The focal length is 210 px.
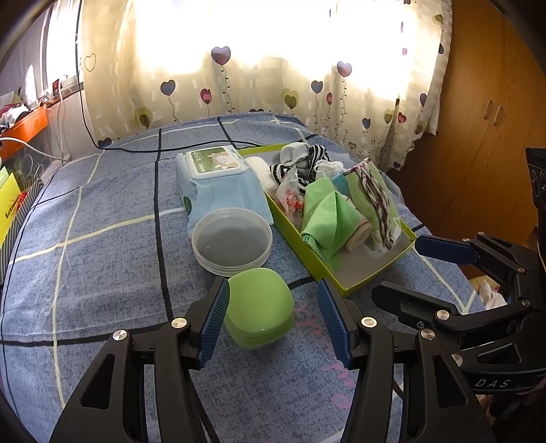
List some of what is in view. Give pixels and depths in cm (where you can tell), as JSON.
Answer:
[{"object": "green lidded case", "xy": [259, 307], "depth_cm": 13.5}, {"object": "round clear-lidded tub", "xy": [232, 242]}]

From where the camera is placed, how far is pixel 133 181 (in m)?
0.31

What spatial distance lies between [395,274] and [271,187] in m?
0.20

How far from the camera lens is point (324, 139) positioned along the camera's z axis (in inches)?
17.84

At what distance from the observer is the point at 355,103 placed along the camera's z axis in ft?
2.16

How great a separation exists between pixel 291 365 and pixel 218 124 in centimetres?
54.9

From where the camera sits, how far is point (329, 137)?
0.78m

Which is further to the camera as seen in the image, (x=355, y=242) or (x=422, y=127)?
(x=422, y=127)

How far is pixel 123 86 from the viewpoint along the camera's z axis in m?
0.34

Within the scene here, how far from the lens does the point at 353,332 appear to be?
70 mm

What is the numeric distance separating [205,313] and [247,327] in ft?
0.17

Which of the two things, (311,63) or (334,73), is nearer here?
(311,63)

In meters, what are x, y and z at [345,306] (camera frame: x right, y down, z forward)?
(0.034, 0.036, 0.087)

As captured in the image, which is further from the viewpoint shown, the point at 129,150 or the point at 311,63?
the point at 311,63

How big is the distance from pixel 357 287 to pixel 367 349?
0.462 feet

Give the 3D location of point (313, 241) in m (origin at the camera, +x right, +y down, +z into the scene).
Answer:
(0.042, 0.012, 0.207)

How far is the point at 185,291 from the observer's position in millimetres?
194

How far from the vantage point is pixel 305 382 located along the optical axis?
14.3 cm
